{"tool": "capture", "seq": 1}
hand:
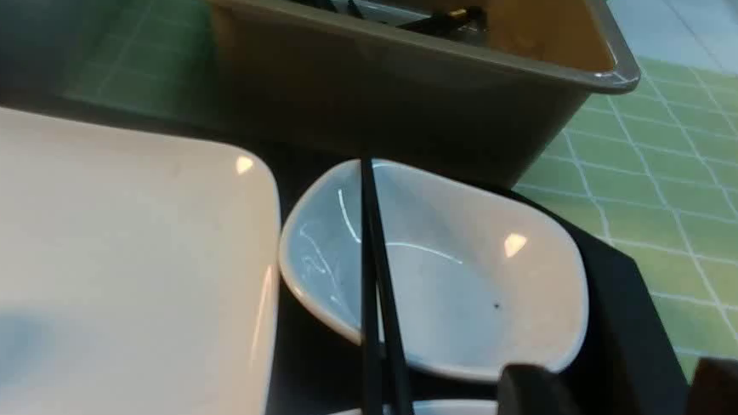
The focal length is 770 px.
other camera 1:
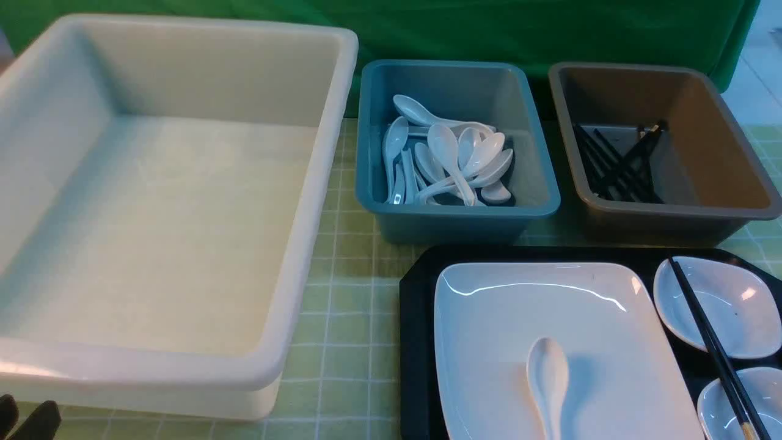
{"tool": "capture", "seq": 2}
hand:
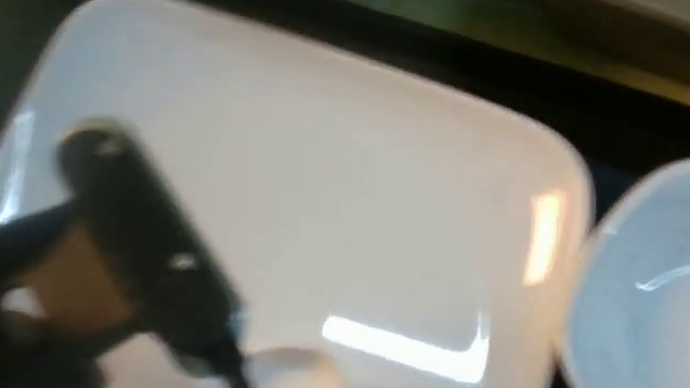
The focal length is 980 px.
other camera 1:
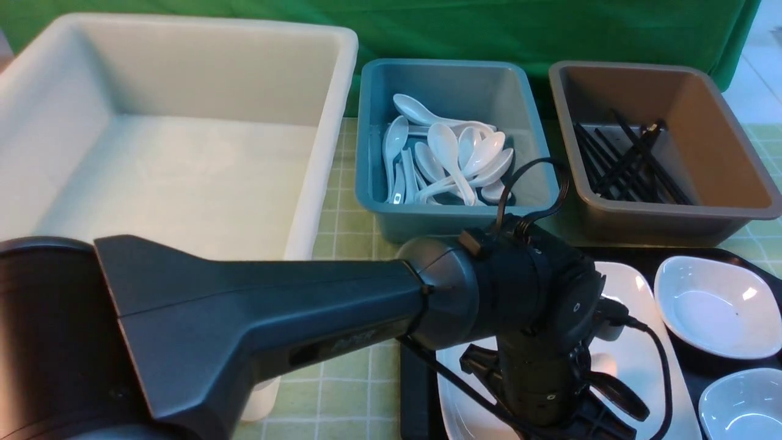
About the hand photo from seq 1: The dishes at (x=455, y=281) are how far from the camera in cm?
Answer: 35.1 cm
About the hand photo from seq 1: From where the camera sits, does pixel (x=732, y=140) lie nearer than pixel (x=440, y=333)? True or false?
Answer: false
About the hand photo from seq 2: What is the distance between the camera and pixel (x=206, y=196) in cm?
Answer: 42.0 cm
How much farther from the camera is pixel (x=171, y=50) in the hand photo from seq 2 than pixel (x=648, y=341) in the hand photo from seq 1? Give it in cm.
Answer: 14.3 cm
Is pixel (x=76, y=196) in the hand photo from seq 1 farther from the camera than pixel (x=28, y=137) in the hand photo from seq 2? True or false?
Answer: false
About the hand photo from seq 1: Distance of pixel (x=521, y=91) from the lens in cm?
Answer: 36.9 cm
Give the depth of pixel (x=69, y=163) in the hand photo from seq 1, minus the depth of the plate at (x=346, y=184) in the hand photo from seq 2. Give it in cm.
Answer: -5.5 cm
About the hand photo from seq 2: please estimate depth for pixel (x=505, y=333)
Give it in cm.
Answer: 39.3 cm
